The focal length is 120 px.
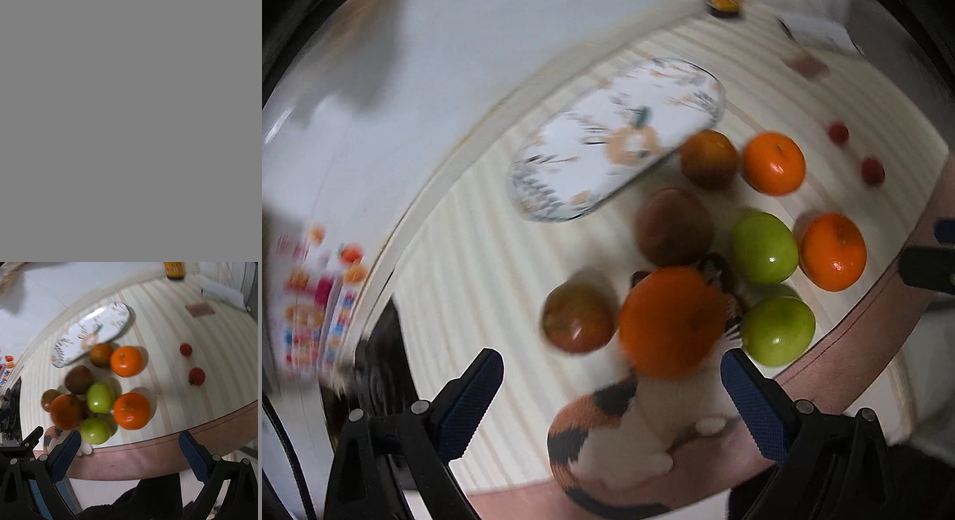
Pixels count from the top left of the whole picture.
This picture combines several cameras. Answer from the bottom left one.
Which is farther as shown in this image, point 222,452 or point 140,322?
point 140,322

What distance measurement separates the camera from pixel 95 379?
282 mm

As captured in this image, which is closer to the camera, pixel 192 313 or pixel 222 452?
pixel 222 452

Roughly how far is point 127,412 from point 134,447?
0.272 feet

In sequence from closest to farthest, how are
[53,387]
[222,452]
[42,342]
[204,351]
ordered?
[222,452] < [204,351] < [53,387] < [42,342]

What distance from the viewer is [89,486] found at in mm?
964

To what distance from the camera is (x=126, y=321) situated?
261 millimetres

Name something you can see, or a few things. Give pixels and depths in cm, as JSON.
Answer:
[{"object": "small brown card", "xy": [199, 309], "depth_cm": 22.7}]

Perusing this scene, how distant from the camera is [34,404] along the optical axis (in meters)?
0.37

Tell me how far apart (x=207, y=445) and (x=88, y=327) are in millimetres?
428

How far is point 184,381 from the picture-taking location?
8.32 inches

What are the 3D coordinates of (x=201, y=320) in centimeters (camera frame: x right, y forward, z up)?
(17.2, 22.1, 17.2)

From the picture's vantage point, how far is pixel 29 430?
1.199 feet

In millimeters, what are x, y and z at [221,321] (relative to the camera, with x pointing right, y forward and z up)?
(227, 201, 175)

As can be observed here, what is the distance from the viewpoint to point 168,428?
20.4 cm

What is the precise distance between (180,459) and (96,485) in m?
1.21

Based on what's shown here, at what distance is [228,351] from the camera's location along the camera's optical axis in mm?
187

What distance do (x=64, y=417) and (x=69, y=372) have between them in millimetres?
96
